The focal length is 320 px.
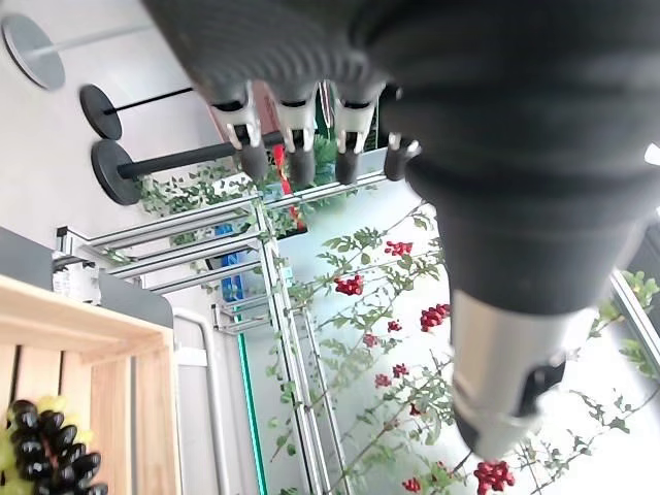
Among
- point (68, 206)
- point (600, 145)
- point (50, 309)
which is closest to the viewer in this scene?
point (600, 145)

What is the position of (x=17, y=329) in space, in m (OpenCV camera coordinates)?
(-0.266, 0.053, 0.266)

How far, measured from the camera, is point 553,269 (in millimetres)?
67

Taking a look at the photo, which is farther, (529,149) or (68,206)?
(68,206)

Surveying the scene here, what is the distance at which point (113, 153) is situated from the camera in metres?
1.618

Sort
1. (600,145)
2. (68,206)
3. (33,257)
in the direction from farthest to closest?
(68,206) → (33,257) → (600,145)

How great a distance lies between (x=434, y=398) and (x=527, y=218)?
0.918 metres

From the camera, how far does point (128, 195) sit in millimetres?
1639

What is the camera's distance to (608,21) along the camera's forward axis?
4.5 cm

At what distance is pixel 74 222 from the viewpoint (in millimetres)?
1222

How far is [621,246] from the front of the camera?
0.213 ft

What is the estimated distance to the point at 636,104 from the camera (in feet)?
0.165

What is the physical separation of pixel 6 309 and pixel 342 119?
279mm

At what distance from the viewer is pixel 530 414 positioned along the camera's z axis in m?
0.094

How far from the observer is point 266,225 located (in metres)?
1.021

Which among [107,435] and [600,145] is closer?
[600,145]

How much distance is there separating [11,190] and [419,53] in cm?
137.3

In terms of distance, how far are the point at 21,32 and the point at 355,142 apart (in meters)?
1.785

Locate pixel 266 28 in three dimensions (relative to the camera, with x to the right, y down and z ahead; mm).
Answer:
(-17, -56, 76)

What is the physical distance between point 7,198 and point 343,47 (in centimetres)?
131.9

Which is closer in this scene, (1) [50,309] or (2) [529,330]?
(2) [529,330]

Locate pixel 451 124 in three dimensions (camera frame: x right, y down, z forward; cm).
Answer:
(2.2, -2.8, 6.3)

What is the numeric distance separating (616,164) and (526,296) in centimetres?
3.0
